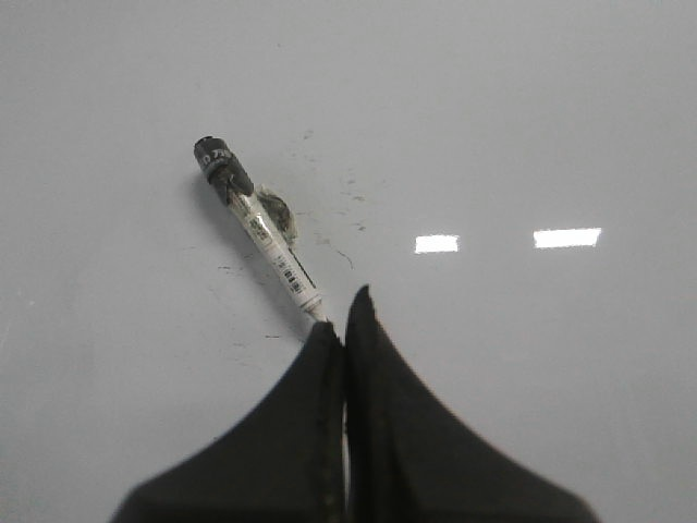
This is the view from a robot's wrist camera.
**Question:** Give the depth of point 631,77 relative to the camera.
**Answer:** Approximately 12.9 inches

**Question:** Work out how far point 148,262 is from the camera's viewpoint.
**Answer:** Approximately 12.9 inches

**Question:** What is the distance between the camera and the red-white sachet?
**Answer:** I can't see the red-white sachet here.

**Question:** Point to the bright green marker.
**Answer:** I don't see the bright green marker anywhere in the frame.

